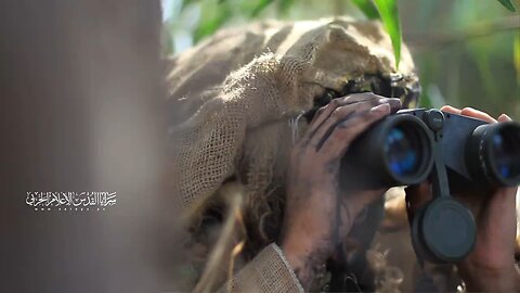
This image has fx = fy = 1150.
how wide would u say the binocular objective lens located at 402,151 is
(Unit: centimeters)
4.2cm

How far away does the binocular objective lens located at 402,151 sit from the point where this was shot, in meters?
1.003m

